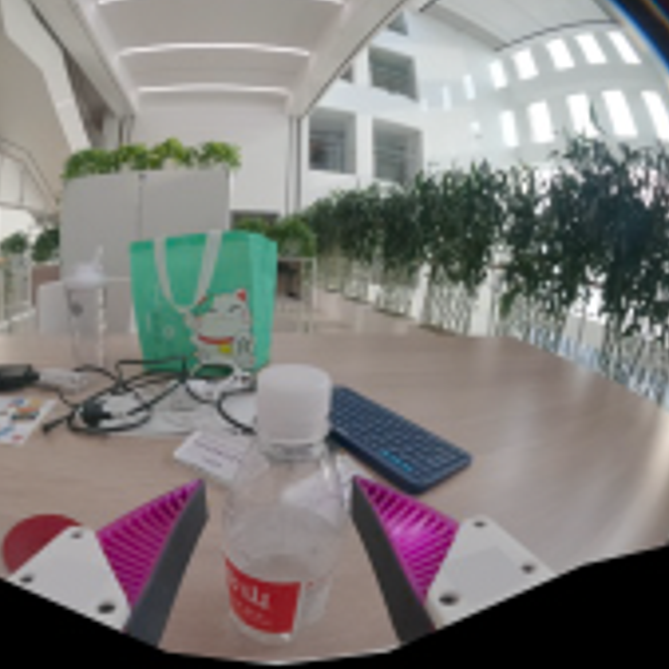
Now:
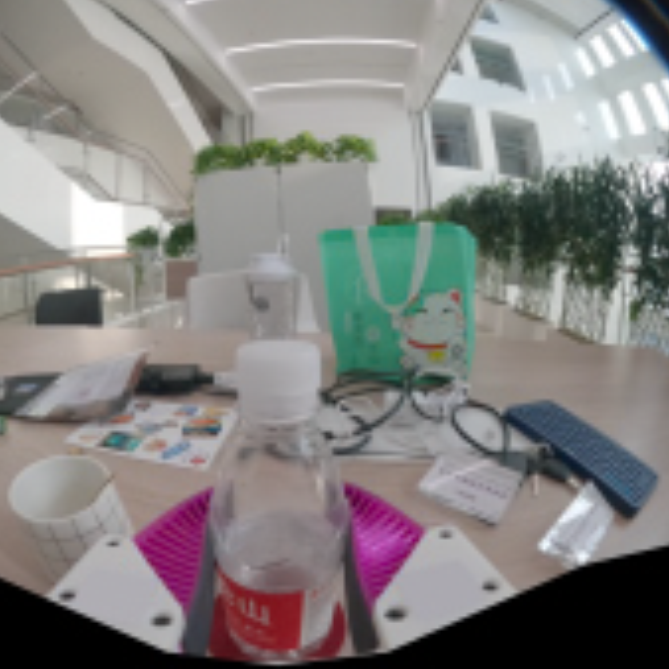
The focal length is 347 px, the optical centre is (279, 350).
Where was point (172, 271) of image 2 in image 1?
[37, 277]
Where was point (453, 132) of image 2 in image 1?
[332, 138]
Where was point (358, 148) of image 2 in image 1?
[222, 154]
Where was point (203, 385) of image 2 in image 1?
[33, 381]
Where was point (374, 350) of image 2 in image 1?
[170, 346]
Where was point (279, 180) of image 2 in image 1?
[141, 185]
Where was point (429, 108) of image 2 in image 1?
[310, 115]
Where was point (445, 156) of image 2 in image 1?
[320, 161]
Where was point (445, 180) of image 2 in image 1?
[314, 184]
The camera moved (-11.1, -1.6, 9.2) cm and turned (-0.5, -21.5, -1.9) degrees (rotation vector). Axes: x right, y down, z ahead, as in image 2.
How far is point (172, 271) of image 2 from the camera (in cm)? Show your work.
Same point in image 1: (37, 277)
Lens distortion: too large to triangulate
Estimated depth ≈ 309.4 cm
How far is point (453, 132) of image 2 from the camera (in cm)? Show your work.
Same point in image 1: (332, 138)
Lens distortion: too large to triangulate
Estimated depth ≈ 497.9 cm
